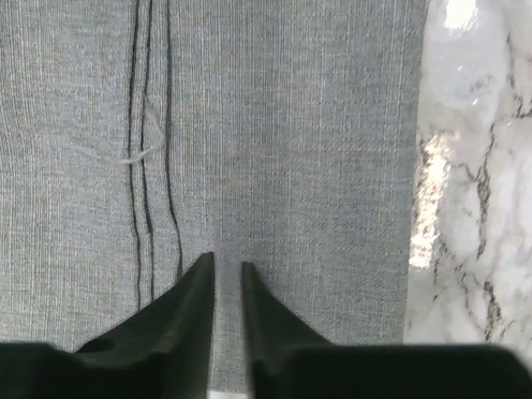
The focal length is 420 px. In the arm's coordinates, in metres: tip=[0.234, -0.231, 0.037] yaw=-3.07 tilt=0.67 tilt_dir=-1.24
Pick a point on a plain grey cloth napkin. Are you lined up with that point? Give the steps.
Plain grey cloth napkin: at (272, 68)
Going straight down, the gripper lands at: (236, 256)
Gap right in the picture ≈ 0.014 m
Gap up in the picture ≈ 0.070 m
Picture right, in the arm's axes = (cos(yaw), sin(yaw)) = (cos(-3.07), sin(-3.07)) = (-0.997, -0.072)
Picture up, in the arm's axes = (-sin(yaw), cos(yaw)) = (0.072, -0.997)
Move = gap right * picture right + gap up * picture up = 0.014 * (-0.997, -0.072) + 0.070 * (0.072, -0.997) = (-0.009, -0.071) m
Target = tip + move = (0.234, -0.231) + (-0.009, -0.071) = (0.225, -0.302) m
Distance to move = sqrt((-0.009)^2 + (-0.071)^2) = 0.072 m
Lined up (within 0.02 m)? 0.072 >= 0.02, so no
